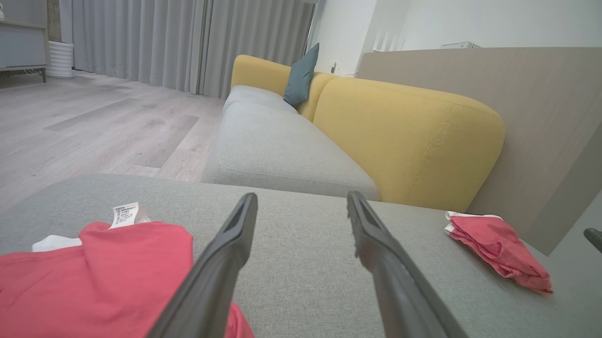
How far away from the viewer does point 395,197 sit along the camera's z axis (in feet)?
2.526

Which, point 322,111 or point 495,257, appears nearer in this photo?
point 495,257

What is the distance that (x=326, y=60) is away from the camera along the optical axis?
249.3 centimetres

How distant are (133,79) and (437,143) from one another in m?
3.868

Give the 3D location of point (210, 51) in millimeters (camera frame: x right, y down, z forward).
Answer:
(-1275, -1806, 3188)

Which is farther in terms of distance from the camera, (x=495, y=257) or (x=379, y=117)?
(x=379, y=117)

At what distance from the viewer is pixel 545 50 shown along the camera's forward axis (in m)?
0.658

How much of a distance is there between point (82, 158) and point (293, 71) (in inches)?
64.42

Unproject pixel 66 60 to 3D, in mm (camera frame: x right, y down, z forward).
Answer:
(-2496, -1263, 2286)

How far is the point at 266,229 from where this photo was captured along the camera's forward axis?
0.345 m

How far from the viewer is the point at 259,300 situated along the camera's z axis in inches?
9.48

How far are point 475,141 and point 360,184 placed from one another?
0.364 meters

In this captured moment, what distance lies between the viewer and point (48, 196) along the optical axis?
32.2 centimetres

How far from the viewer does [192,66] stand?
315.6cm

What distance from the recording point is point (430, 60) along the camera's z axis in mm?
1115

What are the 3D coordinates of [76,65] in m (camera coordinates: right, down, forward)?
(-2.979, -1.509, 2.879)

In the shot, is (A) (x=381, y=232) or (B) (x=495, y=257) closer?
(A) (x=381, y=232)

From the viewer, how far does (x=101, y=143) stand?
1.253 meters

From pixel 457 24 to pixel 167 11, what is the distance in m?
3.321

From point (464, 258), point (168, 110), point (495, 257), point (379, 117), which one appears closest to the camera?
point (495, 257)

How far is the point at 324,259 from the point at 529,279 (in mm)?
344

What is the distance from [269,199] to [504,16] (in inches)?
56.49

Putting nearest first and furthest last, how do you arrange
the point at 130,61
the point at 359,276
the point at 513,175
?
1. the point at 359,276
2. the point at 513,175
3. the point at 130,61
